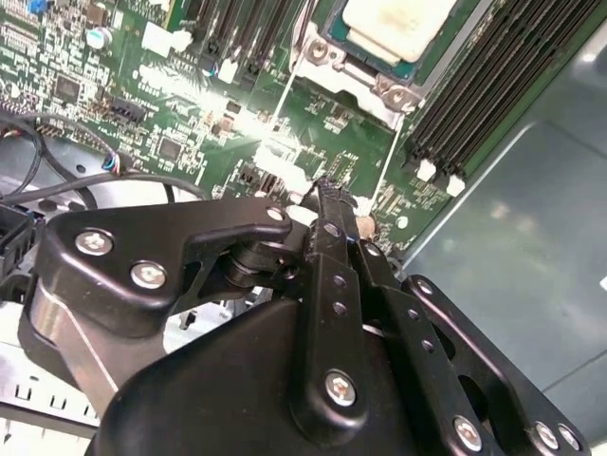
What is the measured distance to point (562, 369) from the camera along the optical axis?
298 mm

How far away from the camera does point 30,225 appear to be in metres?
0.18

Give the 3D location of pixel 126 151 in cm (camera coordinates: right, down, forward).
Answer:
(-10.1, -4.3, 21.5)

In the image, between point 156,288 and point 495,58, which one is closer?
point 156,288

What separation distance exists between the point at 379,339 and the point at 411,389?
0.68 inches

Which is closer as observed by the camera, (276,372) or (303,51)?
(276,372)

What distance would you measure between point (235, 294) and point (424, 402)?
5.7cm

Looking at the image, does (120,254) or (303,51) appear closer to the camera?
(120,254)

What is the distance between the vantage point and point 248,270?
0.358 feet

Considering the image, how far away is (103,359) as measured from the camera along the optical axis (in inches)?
2.43

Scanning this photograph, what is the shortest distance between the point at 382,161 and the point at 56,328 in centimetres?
18.4

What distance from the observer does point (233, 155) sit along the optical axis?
217 mm

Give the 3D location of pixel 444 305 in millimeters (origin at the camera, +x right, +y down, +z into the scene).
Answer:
(43, 24, 113)

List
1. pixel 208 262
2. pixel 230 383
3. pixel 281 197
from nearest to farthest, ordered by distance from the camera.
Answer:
pixel 230 383
pixel 208 262
pixel 281 197

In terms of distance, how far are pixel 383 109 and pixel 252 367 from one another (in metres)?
0.16

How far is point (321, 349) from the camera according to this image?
0.223ft

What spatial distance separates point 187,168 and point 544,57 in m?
0.20

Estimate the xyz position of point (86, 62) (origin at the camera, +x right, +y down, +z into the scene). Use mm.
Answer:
(-109, -83, 189)

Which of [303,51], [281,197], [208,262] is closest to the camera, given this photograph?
[208,262]

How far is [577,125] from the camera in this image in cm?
17.0

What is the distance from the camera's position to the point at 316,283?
0.09 m

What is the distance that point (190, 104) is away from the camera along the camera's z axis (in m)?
0.20

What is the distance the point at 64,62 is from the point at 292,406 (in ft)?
0.68
